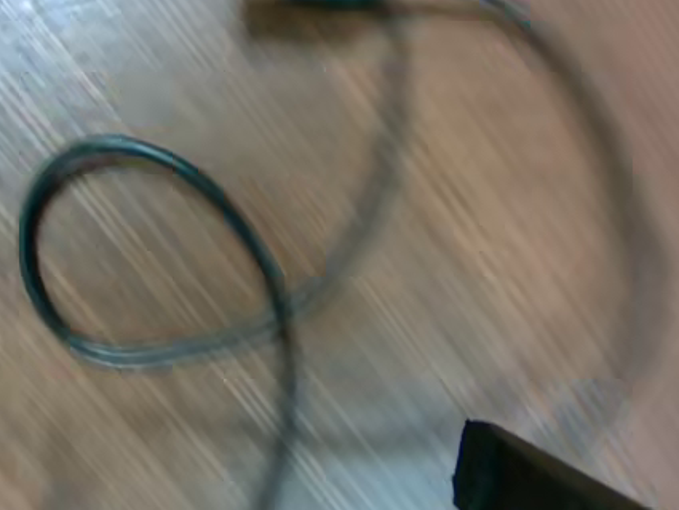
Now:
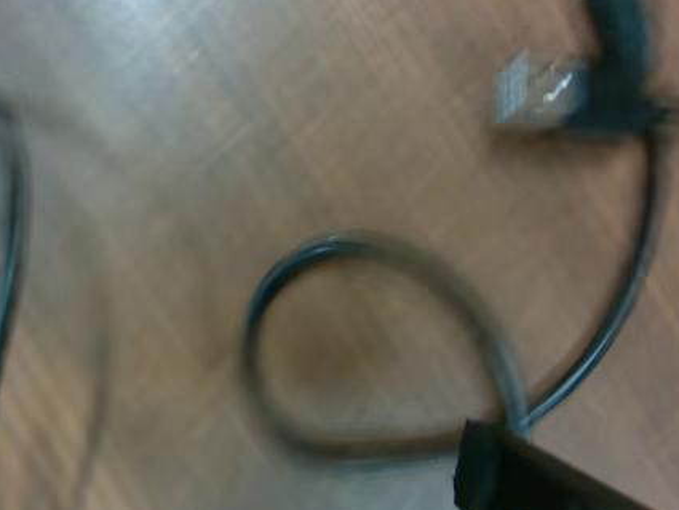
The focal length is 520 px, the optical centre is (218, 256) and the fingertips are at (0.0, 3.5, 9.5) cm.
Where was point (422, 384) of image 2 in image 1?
[195, 283]
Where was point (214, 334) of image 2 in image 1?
out of view
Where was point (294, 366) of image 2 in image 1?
[73, 277]
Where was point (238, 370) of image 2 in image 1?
[20, 284]
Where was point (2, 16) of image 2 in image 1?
out of view
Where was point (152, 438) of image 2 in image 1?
out of view
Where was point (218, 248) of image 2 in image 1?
out of view
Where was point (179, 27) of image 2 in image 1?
out of view
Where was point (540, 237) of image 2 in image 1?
[297, 127]
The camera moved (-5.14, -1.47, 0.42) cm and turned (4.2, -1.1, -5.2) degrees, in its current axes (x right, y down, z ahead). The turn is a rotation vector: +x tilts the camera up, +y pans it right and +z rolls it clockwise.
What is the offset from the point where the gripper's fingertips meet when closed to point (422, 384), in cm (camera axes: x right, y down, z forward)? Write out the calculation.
Same point in image 1: (195, 283)
Lens distortion: small
With the camera's turn undone = (195, 283) rotated by (-4.2, 1.1, 5.2) degrees = (201, 320)
Disparity in x = 201 - 422 = -221 px
Pixels from centre = 201 - 218 = -17 px
Depth = (focal length * move right - pixels from centre * move ahead) / disparity = (520 * (-5.14) - (-17) * 0.42) / (-221) = (-2672.8 - (-7.14)) / (-221) = -2665.66 / (-221) = 12.1 cm
Right of the camera = (x - centre x) * depth / focal length = (422 - 218) * 12.1 / 520 = 4.7 cm
Down from the camera = (y - centre y) * depth / focal length = (384 - 256) * 12.1 / 520 = 3.0 cm
Offset = (right, down, depth) - fingertips = (4.7, 3.0, 12.1) - (0.0, 3.5, 9.5) = (4.7, -0.5, 2.6) cm
Would the fingertips close on that exact spot? no
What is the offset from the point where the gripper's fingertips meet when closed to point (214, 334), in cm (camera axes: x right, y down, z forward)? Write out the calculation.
Same point in image 1: out of view, so can't triangulate
Estimated depth ≈ 12.0 cm
Right of the camera = (x - centre x) * depth / focal length = (214 - 218) * 12.0 / 520 = -0.1 cm
Down from the camera = (y - centre y) * depth / focal length = (334 - 256) * 12.0 / 520 = 1.8 cm
Offset = (right, down, depth) - fingertips = (-0.1, 1.8, 12.0) - (0.0, 3.5, 9.5) = (-0.1, -1.7, 2.5) cm
Would the fingertips close on that exact spot? no
